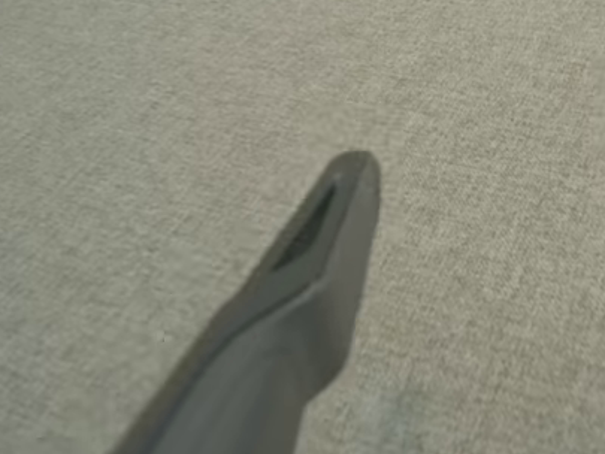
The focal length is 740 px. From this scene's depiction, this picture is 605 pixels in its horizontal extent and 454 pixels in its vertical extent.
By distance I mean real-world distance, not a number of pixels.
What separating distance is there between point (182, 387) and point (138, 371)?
86 millimetres

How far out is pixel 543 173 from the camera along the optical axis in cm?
16.8

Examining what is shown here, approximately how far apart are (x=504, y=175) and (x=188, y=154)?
83 millimetres

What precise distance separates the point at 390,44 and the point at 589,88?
6.5 centimetres

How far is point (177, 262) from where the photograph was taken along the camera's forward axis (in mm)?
178

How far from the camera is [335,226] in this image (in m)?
0.09

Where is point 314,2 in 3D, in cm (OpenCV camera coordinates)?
(0.3, -7.6, 25.0)

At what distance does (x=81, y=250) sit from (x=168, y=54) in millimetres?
79

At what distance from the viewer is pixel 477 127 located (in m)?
0.18

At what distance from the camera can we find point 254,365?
0.08 meters

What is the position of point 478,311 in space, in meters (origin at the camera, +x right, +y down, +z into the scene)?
(0.035, 0.017, 0.148)

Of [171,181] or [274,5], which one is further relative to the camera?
[274,5]

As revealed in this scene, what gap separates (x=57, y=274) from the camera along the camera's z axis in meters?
0.18

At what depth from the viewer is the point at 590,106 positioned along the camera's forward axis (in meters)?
0.18

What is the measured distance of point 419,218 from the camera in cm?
16.9

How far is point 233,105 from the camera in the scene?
21.5 centimetres

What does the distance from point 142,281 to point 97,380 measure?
0.076ft

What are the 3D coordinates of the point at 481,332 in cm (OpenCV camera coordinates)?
(3.5, 2.1, 14.4)
